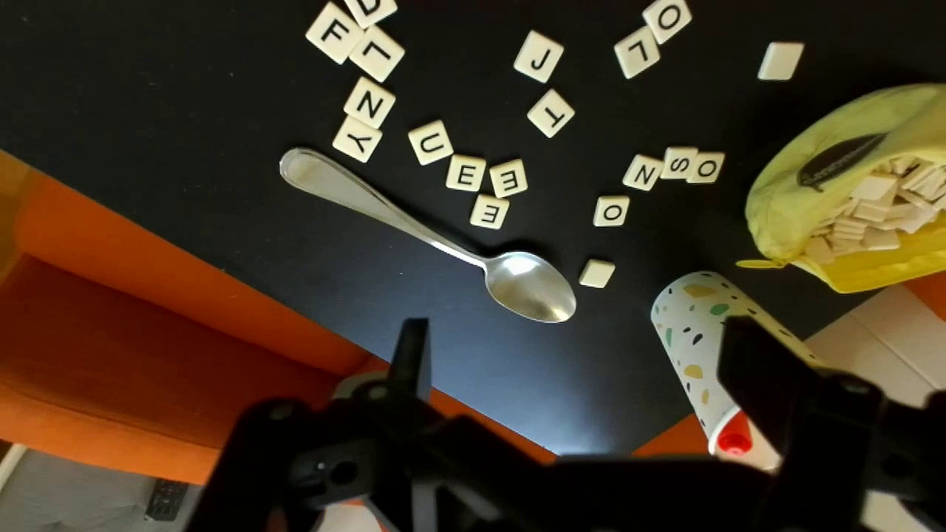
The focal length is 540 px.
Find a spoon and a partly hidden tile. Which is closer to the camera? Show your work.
Spoon: pixel (527, 285), depth ≈ 35.3 cm
Partly hidden tile: pixel (540, 52), depth ≈ 26.7 cm
Depths: 26.7 < 35.3
Closer: partly hidden tile
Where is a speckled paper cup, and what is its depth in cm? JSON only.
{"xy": [701, 298], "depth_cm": 35.3}
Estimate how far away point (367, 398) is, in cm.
11.3
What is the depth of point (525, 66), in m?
0.27
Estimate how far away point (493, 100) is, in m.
0.28
